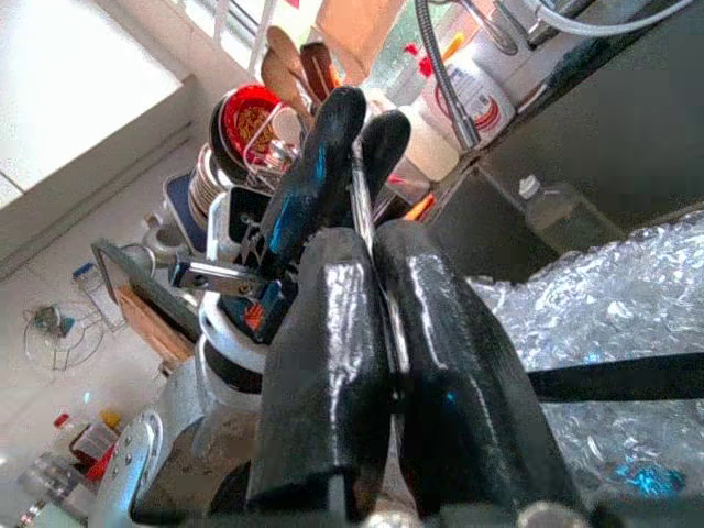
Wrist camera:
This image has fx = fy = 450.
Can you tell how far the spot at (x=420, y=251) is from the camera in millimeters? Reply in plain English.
That's 75 millimeters.
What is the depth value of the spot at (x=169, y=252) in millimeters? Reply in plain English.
Approximately 1054 millimeters.
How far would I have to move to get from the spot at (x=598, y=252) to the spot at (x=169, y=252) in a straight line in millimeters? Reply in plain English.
It's about 1044 millimeters.
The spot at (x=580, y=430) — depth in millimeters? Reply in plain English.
About 107 millimeters from the camera.
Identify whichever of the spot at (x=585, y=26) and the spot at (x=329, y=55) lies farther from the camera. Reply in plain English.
The spot at (x=329, y=55) is further away.
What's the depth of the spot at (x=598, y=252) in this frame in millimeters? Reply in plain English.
148 millimeters or so.
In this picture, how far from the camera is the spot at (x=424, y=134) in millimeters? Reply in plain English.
That's 750 millimeters.
